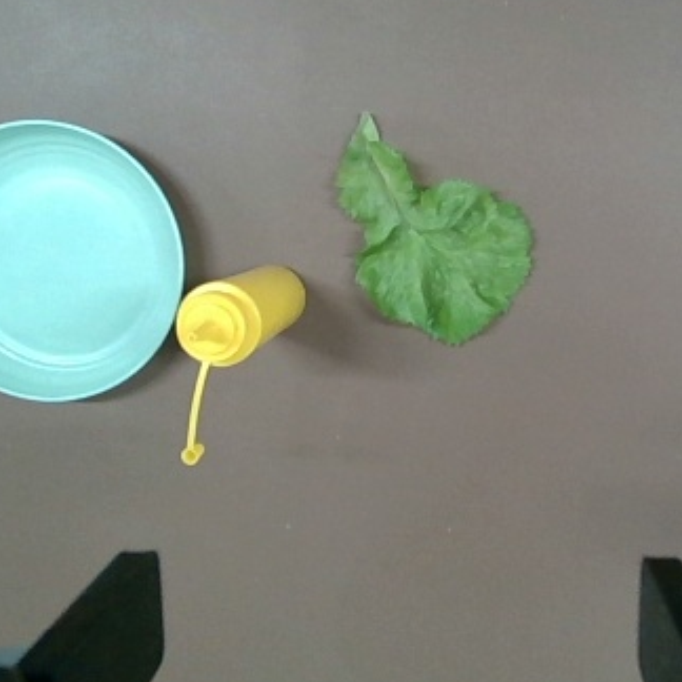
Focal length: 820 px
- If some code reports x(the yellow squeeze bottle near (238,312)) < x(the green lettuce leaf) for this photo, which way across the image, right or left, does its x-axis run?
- Right
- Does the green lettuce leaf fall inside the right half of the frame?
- Yes
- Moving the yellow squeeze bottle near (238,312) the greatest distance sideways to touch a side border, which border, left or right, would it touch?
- Right
